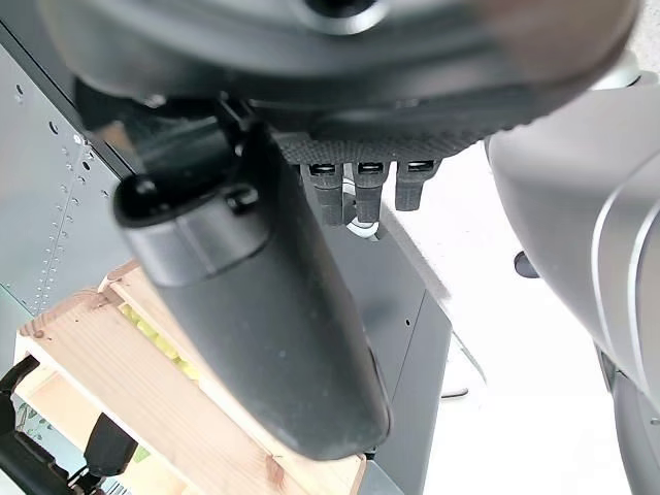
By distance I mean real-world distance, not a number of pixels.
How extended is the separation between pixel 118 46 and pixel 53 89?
0.416 meters

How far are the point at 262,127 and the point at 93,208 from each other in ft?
1.266

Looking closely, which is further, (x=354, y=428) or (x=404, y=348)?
(x=404, y=348)

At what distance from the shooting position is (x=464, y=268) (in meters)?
0.655

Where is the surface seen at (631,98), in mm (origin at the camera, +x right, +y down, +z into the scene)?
(134, -69, 133)

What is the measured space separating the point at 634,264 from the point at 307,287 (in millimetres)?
88

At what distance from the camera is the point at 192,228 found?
0.177ft

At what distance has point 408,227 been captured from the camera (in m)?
0.652

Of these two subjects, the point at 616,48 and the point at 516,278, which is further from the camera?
the point at 516,278

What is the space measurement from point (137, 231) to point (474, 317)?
2.523 feet

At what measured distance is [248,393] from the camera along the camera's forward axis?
7.6 centimetres

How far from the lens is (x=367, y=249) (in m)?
0.616

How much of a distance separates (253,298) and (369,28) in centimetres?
4.9

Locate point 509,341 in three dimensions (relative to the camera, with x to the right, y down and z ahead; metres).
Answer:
(0.421, 0.197, 0.710)

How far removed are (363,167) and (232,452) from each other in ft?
1.047

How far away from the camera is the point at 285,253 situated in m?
0.064

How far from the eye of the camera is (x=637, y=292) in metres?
0.080

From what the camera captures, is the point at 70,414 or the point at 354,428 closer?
the point at 354,428

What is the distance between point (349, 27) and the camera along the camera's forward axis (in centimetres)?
4.1

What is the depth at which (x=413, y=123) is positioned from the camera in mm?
60

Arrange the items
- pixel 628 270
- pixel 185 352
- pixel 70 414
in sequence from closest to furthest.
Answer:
pixel 628 270, pixel 185 352, pixel 70 414

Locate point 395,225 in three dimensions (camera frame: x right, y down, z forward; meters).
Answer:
(0.147, -0.066, 0.661)

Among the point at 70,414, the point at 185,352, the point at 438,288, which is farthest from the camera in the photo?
the point at 438,288
